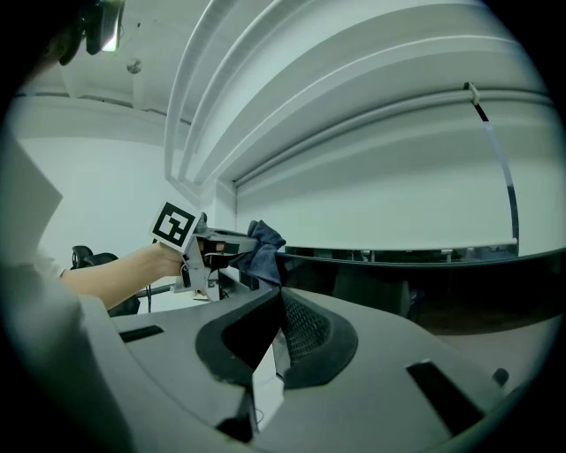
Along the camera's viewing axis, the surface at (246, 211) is 117.7 centimeters out.
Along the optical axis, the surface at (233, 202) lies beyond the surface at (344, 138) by 75.1 centimeters.
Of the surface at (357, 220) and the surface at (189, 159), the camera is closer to the surface at (357, 220).
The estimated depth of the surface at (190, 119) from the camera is 173.2 centimeters.
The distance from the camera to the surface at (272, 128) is 62.4 centimeters.
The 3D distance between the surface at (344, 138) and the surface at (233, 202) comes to 112.2 centimeters.
